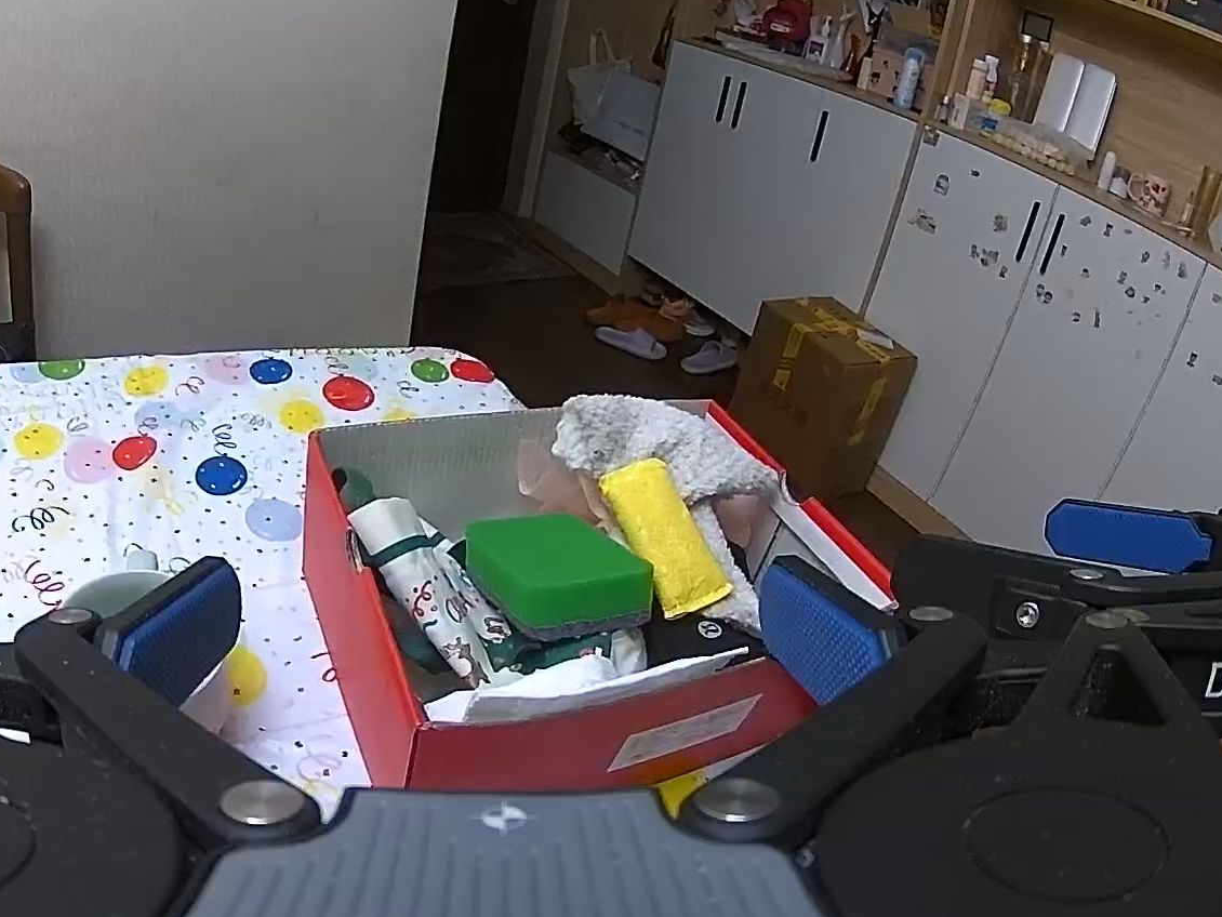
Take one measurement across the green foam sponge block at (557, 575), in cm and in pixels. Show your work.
True size ≈ 9.2 cm
Edges: (477, 583), (650, 567)
Size in pixels = √((650 - 477)² + (583 - 567)²) = 174 px
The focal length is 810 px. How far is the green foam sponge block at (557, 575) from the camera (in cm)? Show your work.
Depth = focal length × true size / size in pixels = 810 × 9.2 / 174 = 42.8 cm
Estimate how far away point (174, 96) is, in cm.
119.2
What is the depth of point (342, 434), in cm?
45.8
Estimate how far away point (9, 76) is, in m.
1.032
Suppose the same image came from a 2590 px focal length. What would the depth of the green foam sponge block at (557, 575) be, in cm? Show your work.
Depth = focal length × true size / size in pixels = 2590 × 9.2 / 174 = 136.9 cm
